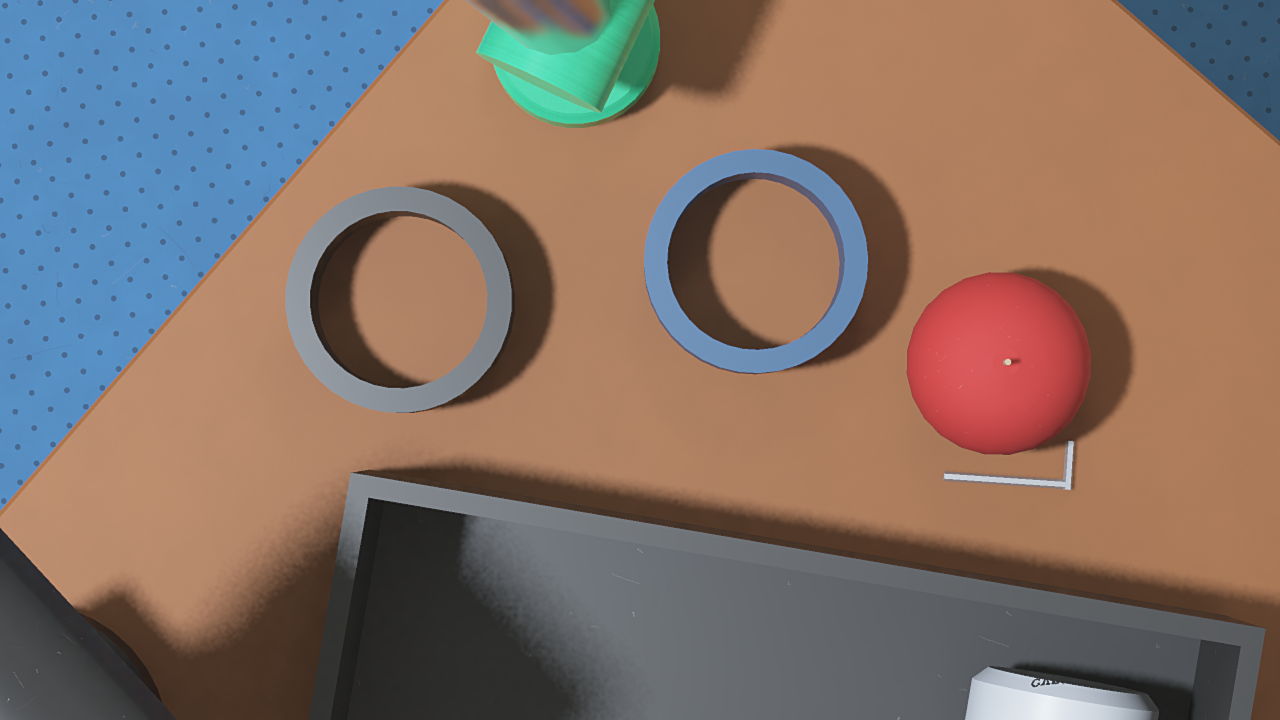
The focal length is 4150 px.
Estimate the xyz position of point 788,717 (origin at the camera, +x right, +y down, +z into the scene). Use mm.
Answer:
(65, 156, 1815)

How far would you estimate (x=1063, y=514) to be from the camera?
1820 mm

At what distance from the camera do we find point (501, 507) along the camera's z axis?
1700 mm

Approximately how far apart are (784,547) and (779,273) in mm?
167

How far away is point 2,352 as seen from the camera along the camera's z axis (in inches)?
102.93

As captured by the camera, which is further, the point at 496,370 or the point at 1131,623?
the point at 496,370

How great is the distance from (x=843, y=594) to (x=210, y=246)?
35.17 inches

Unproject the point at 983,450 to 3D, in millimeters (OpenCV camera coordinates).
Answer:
(147, 39, 1774)

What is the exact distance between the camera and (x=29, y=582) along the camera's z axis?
1.429 meters

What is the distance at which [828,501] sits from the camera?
182.0 centimetres

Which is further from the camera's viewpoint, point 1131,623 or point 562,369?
point 562,369

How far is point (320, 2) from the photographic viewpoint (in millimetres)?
2618

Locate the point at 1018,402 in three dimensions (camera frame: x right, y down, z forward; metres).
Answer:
(0.160, 0.018, 1.751)

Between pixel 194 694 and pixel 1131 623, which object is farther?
pixel 194 694

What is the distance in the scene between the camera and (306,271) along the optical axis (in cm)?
177.3

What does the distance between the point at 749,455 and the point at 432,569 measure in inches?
5.81

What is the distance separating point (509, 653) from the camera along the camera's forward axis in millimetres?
1816

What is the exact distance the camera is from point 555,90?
1.689 m

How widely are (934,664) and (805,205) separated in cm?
20.9

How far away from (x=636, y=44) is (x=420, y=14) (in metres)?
0.845

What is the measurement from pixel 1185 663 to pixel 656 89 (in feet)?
1.122
